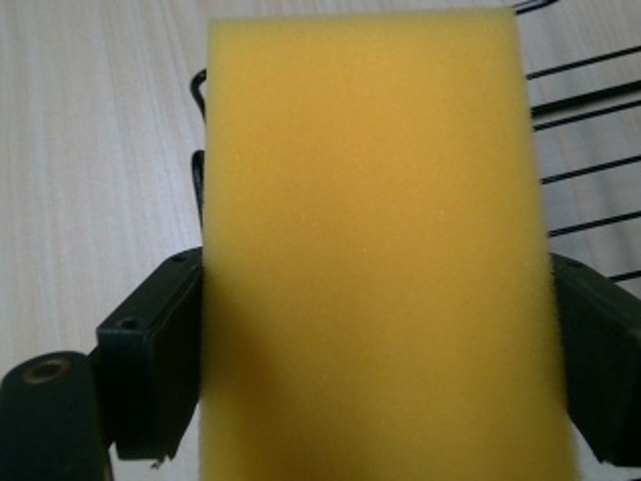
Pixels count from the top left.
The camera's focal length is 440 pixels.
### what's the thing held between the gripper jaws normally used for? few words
wiping and cleaning surfaces

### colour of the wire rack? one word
black

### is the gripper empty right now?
No, it's holding something between its jaws.

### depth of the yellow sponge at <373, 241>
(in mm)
80 mm

